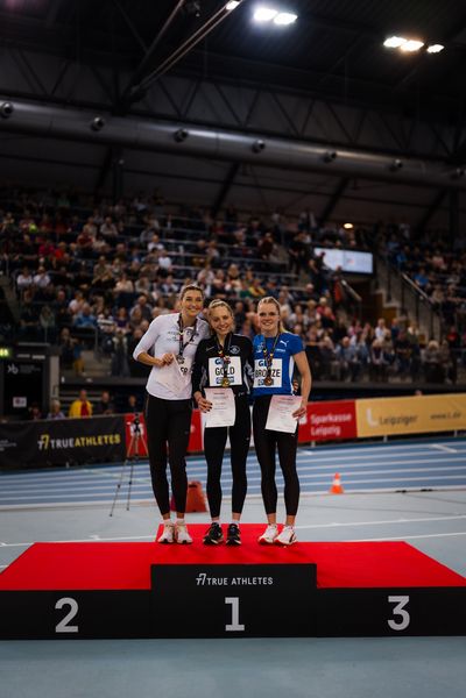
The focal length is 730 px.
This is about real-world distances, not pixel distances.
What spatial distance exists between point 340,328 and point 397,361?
1.90 m

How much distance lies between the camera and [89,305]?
18.5 metres

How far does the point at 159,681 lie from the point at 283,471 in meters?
1.99

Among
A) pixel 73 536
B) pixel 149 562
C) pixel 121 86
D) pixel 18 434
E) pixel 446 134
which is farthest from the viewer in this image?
pixel 446 134

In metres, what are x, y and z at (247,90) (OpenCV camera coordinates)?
(0.52, -9.25, 26.06)

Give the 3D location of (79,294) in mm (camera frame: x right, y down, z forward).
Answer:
(-3846, -1360, 18344)

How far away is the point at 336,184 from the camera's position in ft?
96.7

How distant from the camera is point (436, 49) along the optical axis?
22.1 m

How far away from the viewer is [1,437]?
52.3ft

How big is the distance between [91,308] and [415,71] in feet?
47.9

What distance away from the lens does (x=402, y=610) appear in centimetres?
422

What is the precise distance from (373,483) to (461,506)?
10.7ft

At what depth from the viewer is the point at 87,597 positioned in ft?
13.6

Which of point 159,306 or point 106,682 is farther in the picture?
point 159,306

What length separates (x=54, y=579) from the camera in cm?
431

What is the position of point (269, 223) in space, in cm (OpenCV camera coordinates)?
(147, -501, 2925)

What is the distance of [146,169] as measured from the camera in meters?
26.7

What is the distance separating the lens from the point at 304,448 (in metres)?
18.2

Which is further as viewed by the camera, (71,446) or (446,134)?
(446,134)

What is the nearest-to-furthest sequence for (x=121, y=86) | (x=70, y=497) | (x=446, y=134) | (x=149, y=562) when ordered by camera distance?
1. (x=149, y=562)
2. (x=70, y=497)
3. (x=121, y=86)
4. (x=446, y=134)

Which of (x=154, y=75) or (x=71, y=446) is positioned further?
(x=154, y=75)

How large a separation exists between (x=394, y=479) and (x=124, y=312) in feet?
26.8

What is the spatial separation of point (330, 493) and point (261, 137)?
1664 cm
